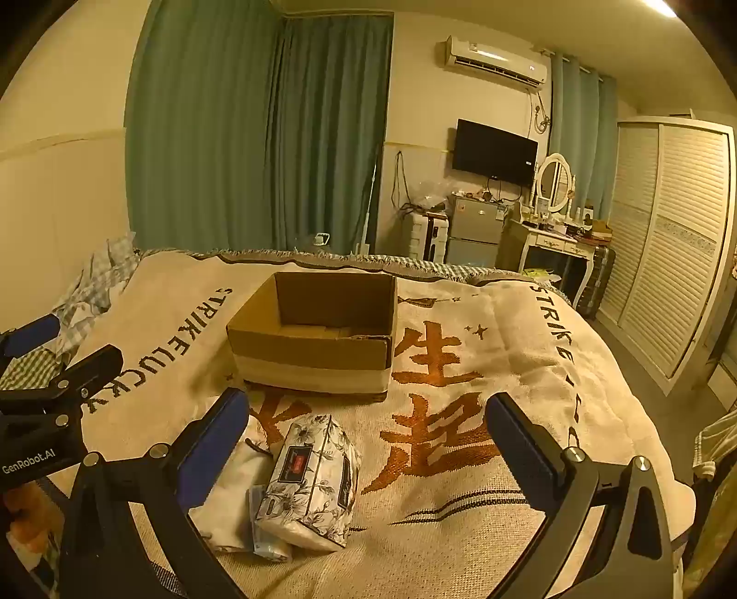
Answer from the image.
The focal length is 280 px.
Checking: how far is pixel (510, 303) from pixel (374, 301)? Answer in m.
approximately 0.262 m
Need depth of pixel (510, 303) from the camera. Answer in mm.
approximately 497 mm
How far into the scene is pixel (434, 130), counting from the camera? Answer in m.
approximately 1.879 m
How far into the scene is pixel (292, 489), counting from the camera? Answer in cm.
approximately 18.3 cm
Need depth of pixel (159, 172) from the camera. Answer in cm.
approximately 87.7 cm
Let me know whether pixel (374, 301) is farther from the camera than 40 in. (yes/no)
no
